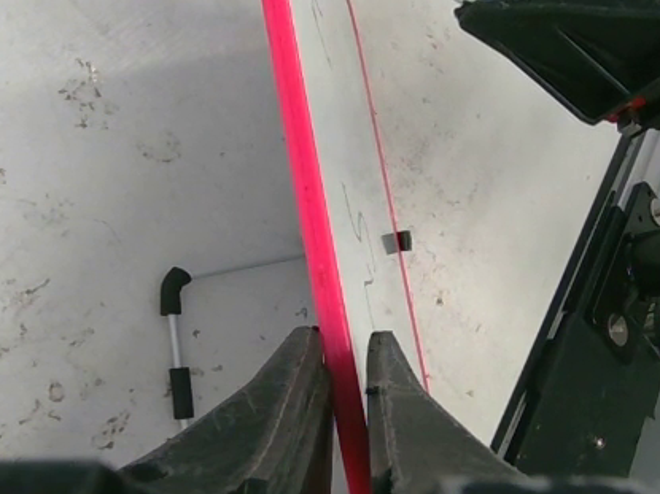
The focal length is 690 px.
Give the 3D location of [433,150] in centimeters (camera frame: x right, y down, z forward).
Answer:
(7.9, -7.3, 51.9)

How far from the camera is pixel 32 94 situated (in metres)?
0.350

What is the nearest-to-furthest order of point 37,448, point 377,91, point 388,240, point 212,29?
point 37,448
point 212,29
point 388,240
point 377,91

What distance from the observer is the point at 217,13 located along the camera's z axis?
16.82 inches

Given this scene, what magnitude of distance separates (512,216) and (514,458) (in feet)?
0.630

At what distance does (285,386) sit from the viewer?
105 mm

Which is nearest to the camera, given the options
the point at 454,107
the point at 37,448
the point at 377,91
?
the point at 37,448

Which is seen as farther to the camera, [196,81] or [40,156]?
[196,81]

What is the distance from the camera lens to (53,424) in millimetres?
322

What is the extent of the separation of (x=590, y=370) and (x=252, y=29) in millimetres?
388

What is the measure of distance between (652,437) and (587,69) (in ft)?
1.477

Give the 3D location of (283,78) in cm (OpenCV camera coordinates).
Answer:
(-1.0, -3.6, 15.0)

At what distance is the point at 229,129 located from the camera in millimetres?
415

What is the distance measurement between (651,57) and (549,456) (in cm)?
34.1

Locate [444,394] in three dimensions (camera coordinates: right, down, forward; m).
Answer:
(0.080, 0.102, 0.470)

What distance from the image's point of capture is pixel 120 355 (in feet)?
1.139

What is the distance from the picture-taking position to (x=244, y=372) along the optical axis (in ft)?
1.263

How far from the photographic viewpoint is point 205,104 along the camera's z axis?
40.9 centimetres

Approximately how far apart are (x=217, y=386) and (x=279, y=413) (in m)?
0.288

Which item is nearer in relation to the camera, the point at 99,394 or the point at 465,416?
the point at 99,394

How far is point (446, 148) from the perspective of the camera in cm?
52.8

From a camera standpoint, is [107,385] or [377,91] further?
[377,91]

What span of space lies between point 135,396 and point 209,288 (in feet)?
0.230
